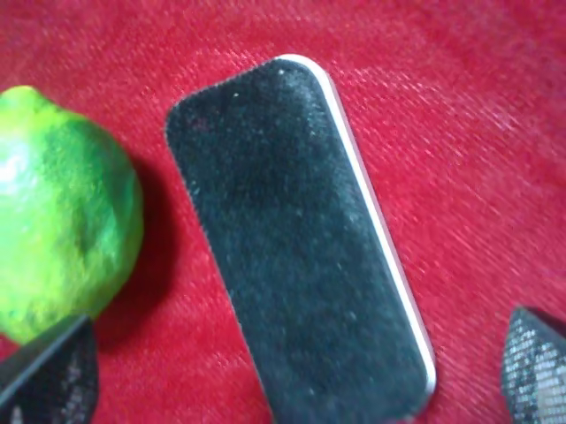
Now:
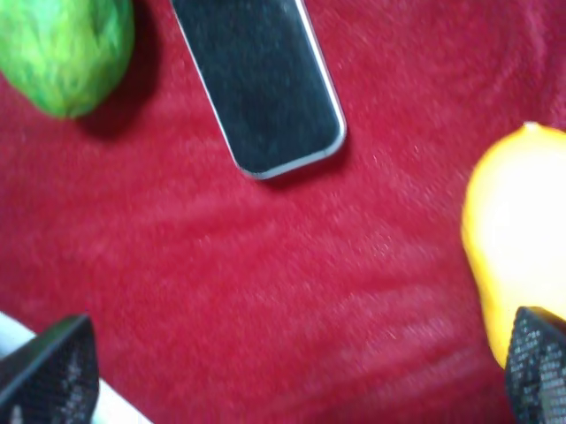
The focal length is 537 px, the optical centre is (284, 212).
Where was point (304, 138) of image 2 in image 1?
[376, 395]
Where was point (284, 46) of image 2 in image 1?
[348, 267]
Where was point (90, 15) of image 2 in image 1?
[76, 231]
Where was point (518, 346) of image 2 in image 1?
on the gripper
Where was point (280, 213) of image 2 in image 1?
out of view
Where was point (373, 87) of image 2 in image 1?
[473, 306]
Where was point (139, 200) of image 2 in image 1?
out of view
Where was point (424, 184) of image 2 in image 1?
out of view
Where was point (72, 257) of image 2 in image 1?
out of view
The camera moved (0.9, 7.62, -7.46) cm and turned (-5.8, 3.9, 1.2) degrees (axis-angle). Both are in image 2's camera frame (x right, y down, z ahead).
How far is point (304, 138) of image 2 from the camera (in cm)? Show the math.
In image 1: (376, 395)
Lens distortion: small
With the camera's turn undone = (376, 395) rotated by (5.8, -3.9, -1.2) degrees = (340, 333)
Parallax in y = 333 - 138 = 195 px
Pixels from centre = 333 - 212 = 121 px
Depth = (focal length * move down - pixels from centre * move ahead) / parallax = (537 * 7.62 - 121 * (-7.46)) / 195 = (4091.94 - (-902.66)) / 195 = 4994.6 / 195 = 25.6 cm
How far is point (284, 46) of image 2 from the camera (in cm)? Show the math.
In image 1: (348, 267)
Lens distortion: small
With the camera's turn undone = (348, 267) rotated by (5.8, -3.9, -1.2) degrees = (311, 211)
Parallax in y = 211 - 46 = 165 px
Pixels from centre = 211 - 212 = -1 px
Depth = (focal length * move down - pixels from centre * move ahead) / parallax = (537 * 7.62 - (-1) * (-7.46)) / 165 = (4091.94 - 7.46) / 165 = 4084.48 / 165 = 24.8 cm
